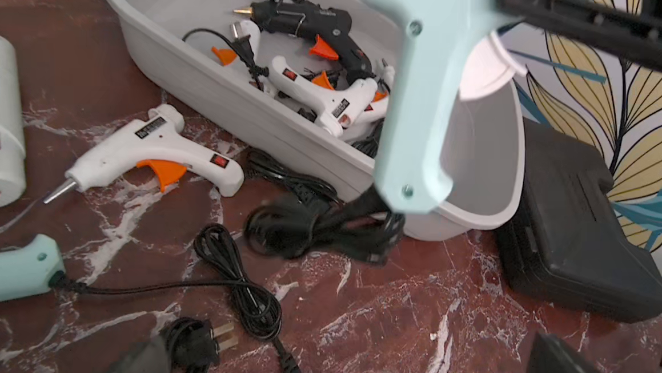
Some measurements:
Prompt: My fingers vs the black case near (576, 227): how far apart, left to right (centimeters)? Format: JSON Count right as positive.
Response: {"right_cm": 26.5}

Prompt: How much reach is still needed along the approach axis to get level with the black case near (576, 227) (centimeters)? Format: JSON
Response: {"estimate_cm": 28.7}

